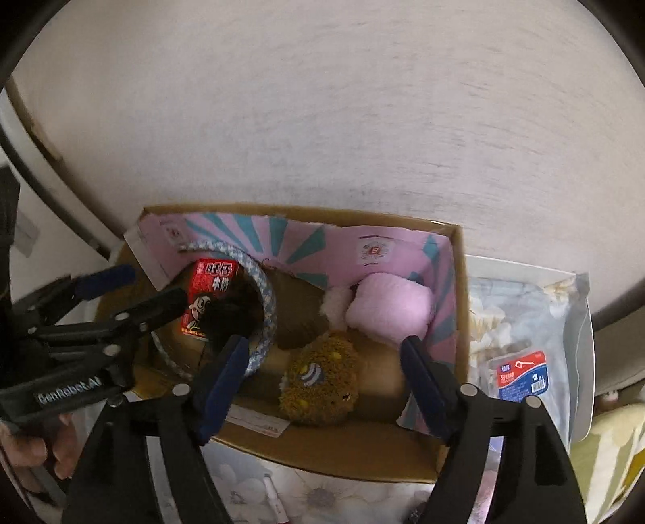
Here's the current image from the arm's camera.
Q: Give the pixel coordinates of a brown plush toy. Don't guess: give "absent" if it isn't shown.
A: (322,379)
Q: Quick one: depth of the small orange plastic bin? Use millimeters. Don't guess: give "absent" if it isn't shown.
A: absent
